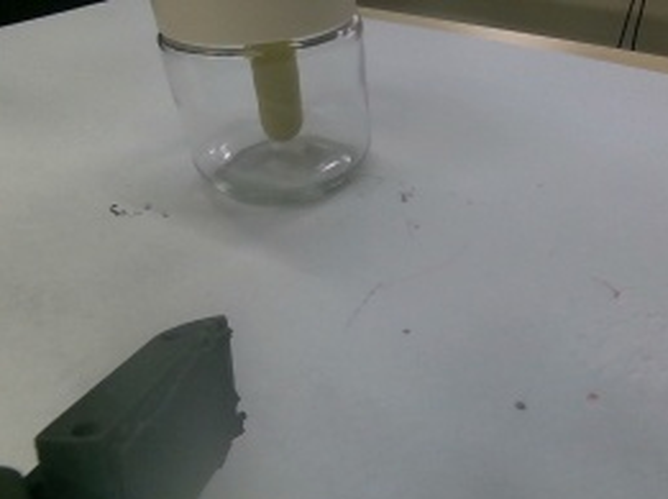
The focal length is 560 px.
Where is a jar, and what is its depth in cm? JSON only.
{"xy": [262, 62], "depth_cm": 20.8}
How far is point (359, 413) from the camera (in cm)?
16.4
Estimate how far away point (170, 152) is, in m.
0.294
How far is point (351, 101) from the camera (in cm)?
24.0
